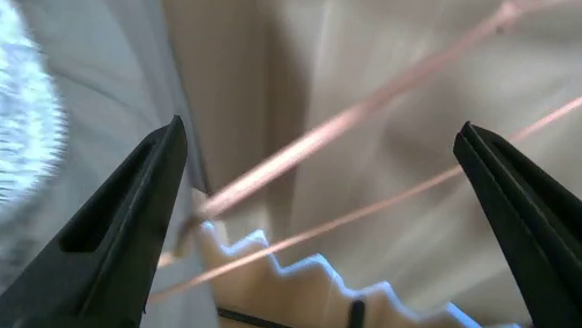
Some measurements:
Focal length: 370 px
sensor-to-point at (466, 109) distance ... 40.6cm
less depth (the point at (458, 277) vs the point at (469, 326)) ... the point at (458, 277)
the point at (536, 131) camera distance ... 40.5cm
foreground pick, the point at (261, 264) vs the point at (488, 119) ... the point at (488, 119)
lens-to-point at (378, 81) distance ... 40.0cm
